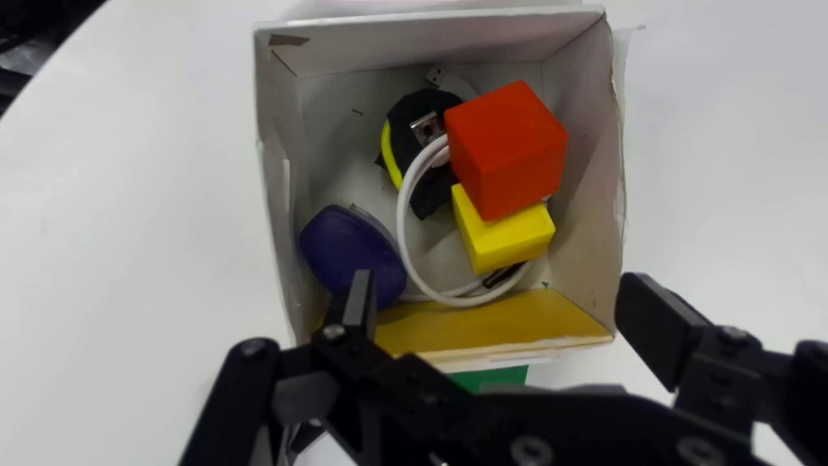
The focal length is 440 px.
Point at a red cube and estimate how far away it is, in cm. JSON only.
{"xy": [507, 134], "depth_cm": 23.0}
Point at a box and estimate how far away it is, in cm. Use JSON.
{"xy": [340, 65], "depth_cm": 28.8}
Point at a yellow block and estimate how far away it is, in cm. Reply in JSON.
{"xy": [507, 241], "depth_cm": 26.8}
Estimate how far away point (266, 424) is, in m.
0.087
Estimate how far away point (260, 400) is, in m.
0.089
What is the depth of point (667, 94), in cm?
32.3
